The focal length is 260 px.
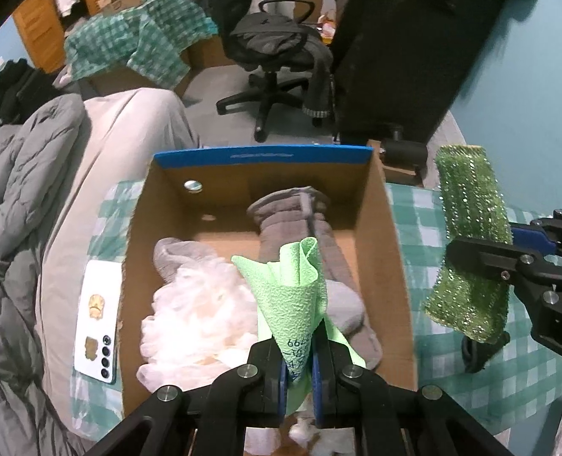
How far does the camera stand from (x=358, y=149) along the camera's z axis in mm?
236

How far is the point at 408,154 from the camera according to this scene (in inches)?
41.29

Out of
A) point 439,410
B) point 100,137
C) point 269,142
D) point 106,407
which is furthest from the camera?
point 269,142

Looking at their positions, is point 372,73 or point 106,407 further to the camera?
point 372,73

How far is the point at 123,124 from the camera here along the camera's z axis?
76.2 centimetres

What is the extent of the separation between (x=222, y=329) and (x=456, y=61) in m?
1.104

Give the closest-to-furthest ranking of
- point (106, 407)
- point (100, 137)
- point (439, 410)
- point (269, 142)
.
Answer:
point (439, 410), point (106, 407), point (100, 137), point (269, 142)

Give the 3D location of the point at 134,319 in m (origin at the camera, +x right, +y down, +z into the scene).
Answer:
(-0.123, 0.072, 0.181)

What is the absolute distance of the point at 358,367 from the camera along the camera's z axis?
7.5cm

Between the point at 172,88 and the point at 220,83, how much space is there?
418 millimetres

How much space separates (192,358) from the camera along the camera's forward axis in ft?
0.505

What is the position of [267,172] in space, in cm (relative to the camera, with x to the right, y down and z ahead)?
(-1.4, -5.8, 26.6)

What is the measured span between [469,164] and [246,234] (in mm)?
256

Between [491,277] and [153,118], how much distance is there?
3.310 ft

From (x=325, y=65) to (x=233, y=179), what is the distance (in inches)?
38.34

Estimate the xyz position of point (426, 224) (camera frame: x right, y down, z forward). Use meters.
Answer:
(0.203, -0.008, 0.324)

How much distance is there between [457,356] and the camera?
24.5 cm

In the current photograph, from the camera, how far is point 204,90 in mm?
1521

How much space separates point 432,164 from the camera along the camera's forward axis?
1.070 m

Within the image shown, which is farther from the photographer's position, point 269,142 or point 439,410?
point 269,142

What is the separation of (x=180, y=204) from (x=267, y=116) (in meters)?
1.113

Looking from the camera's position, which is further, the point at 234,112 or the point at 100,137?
the point at 234,112

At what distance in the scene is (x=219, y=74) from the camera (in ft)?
5.266
